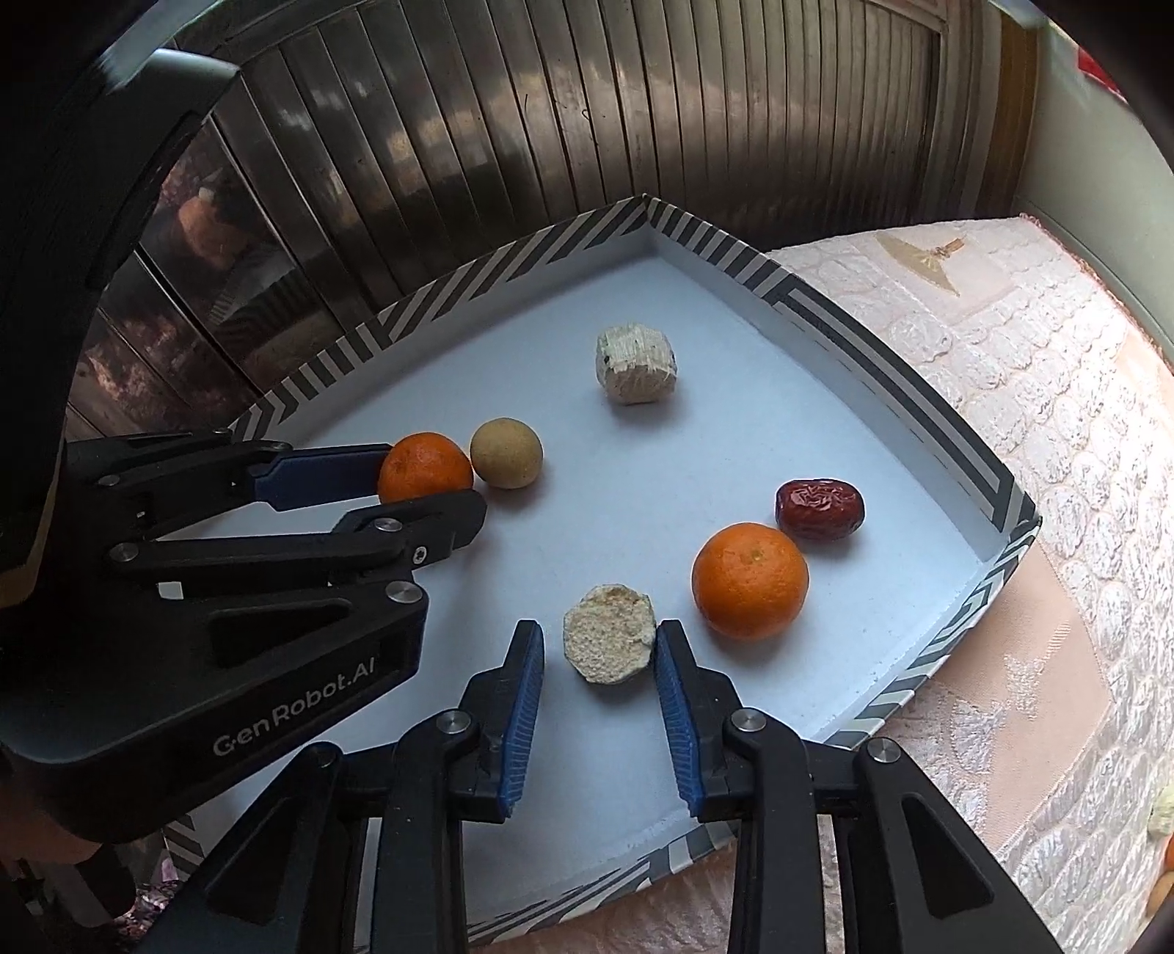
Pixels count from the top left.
Operator: To keep a tool well away from the date at pixel (808,508), on which side of the tan round fruit at pixel (507,452) should it wait, right or left in the image? Format: JSON
Robot: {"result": "left"}
Operator: Compared with panning left, does panning the camera right carry less or more chance of the date at pixel (808,508) blocking the middle of the view? Format: JSON
Robot: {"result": "more"}
Operator: If sunlight bounced off a mirror at the tan round fruit at pixel (507,452) and landed on the mandarin at pixel (752,577), which way in the frame would the reflected light travel, left or right? Format: JSON
Robot: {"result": "right"}
